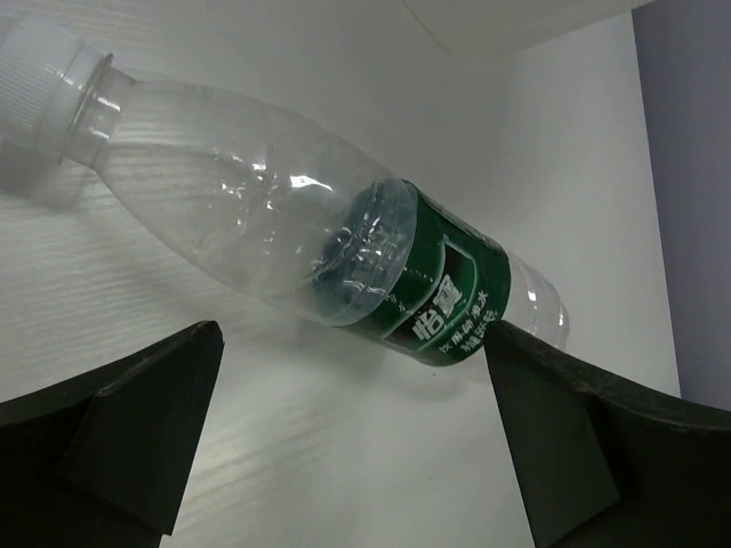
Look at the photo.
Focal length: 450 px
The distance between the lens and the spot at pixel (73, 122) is 11cm.
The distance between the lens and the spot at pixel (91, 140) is 12cm.
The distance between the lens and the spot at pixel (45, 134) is 11cm.
